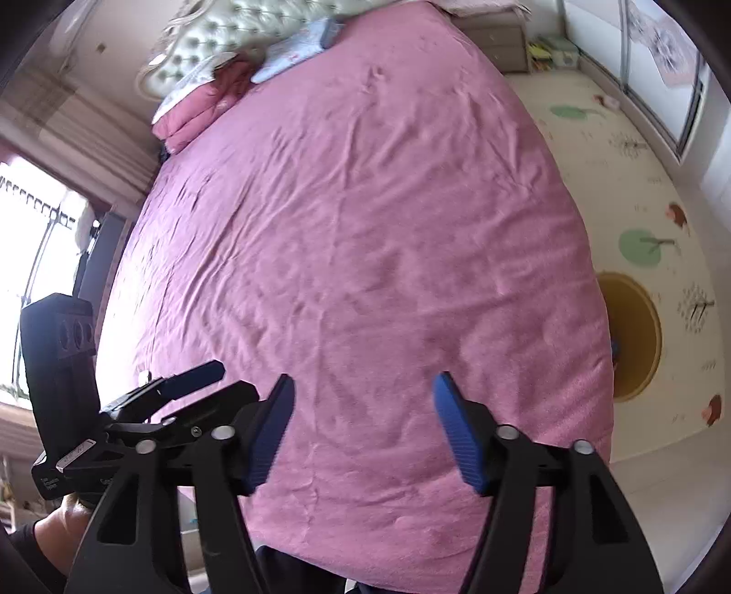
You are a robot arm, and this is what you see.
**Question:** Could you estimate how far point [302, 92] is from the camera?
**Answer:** 29.3 inches or so.

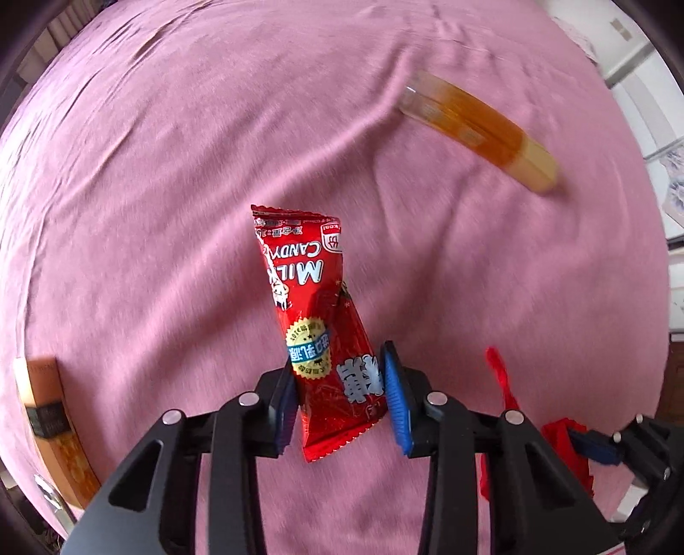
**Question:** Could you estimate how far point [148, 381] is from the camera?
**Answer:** 4.6 inches or so.

